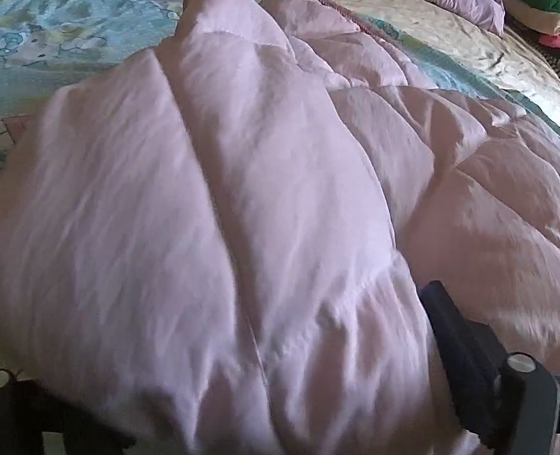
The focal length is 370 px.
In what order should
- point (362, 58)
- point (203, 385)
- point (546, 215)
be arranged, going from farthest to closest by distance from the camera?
point (362, 58) > point (546, 215) > point (203, 385)

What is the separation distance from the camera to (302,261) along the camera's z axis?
0.07 metres

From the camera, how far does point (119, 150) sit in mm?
65

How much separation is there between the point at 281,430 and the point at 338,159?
0.06 m

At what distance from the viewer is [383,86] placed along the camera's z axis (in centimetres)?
17.7

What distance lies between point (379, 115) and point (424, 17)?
85.9 centimetres

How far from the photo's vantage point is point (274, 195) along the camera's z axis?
0.239 feet

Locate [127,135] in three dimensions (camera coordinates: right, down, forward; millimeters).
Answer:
(-30, -18, 67)

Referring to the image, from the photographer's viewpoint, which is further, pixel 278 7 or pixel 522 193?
pixel 278 7

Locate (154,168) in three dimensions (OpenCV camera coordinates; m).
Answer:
(-0.024, -0.011, 0.066)

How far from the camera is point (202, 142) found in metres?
0.07

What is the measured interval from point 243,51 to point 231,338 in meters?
0.07

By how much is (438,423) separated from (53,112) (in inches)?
4.48

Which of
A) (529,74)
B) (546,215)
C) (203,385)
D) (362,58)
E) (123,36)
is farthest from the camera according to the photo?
(529,74)

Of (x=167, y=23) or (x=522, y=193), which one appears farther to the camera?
(x=167, y=23)

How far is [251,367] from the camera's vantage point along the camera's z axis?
63mm

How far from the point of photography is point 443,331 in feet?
0.27

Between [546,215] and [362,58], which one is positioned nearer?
[546,215]

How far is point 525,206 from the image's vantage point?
13.0cm

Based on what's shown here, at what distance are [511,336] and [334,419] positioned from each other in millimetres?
70

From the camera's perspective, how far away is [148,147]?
67 mm

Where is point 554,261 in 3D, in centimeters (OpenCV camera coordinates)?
(10.5, 1.5, 11.2)

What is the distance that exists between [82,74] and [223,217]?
27.6 cm
